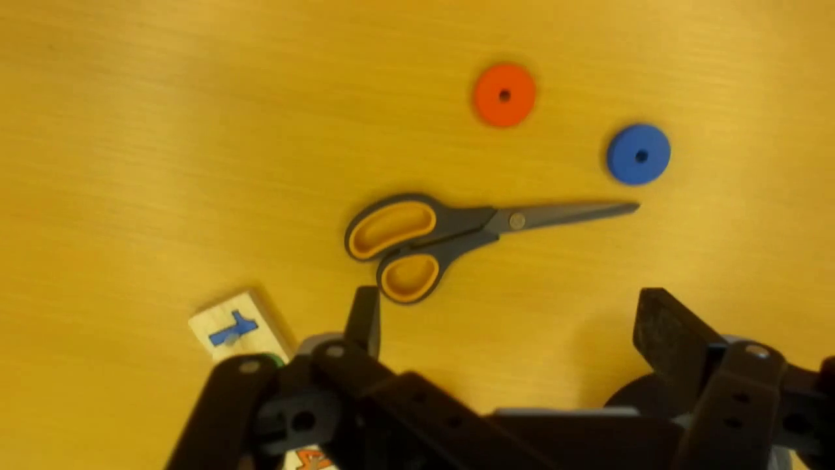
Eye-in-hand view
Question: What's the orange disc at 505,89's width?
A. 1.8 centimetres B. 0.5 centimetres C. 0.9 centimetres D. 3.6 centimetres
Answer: D. 3.6 centimetres

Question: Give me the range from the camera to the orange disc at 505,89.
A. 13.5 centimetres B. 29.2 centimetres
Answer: B. 29.2 centimetres

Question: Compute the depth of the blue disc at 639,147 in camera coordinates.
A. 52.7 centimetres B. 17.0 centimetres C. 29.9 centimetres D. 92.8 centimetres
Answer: C. 29.9 centimetres

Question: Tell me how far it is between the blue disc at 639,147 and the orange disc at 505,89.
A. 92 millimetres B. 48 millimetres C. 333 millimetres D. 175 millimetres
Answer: A. 92 millimetres

